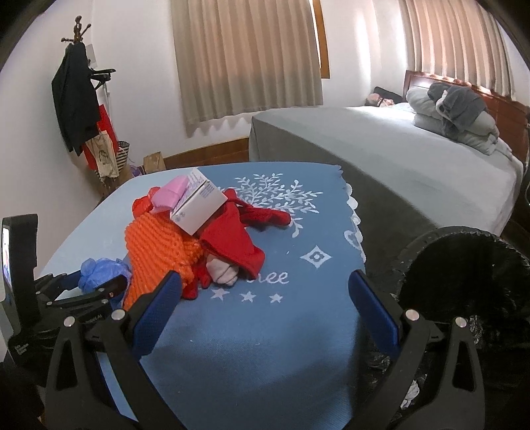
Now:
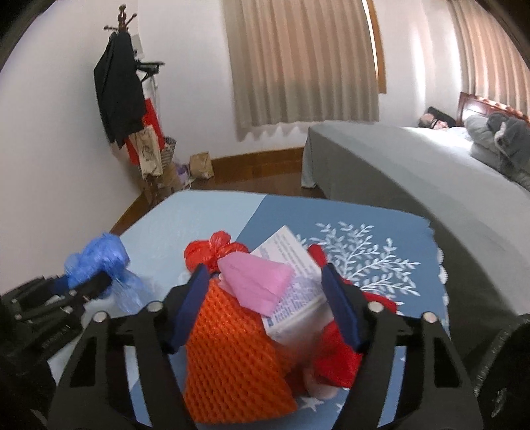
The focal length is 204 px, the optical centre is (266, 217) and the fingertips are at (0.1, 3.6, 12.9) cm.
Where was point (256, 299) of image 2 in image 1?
[166, 198]
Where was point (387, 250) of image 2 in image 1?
[293, 187]
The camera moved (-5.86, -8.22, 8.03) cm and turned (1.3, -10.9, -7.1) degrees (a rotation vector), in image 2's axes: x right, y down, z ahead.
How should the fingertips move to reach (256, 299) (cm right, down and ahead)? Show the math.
In image 1: (166, 198)
Lens distortion: too large to triangulate
Depth by eye ≈ 13.3 cm
Right of the camera ≈ -0.7 cm
Down from the camera ≈ 5.7 cm
Offset = (right, down, depth) - fingertips = (-0.7, 5.7, 13.3) - (0.1, 3.6, 12.9) = (-0.8, 2.1, 0.4) cm
Would closing now pinch that exact spot? no
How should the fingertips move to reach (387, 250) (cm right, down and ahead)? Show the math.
In image 1: (293, 187)
Lens distortion: too large to triangulate
Depth by eye ≈ 25.5 cm
Right of the camera ≈ 17.5 cm
Down from the camera ≈ 4.8 cm
Offset = (right, down, depth) - fingertips = (17.5, 4.8, 25.5) - (0.1, 3.6, 12.9) = (17.4, 1.2, 12.6) cm
Would closing now pinch that exact spot? no
